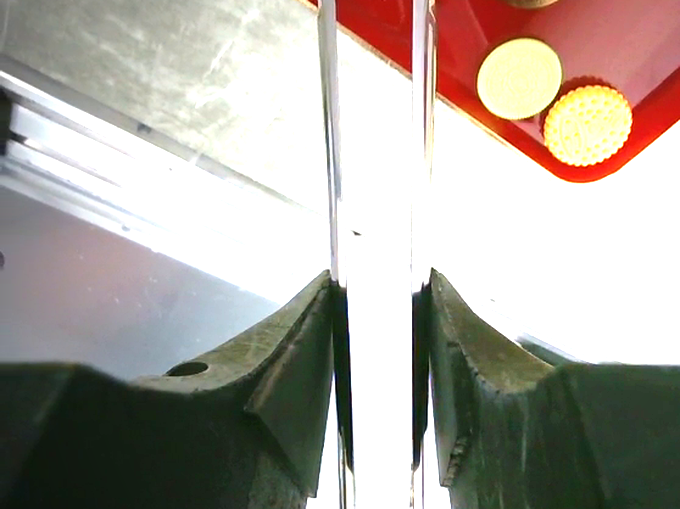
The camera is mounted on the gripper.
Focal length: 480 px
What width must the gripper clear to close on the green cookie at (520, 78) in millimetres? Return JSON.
{"estimate_mm": 44}
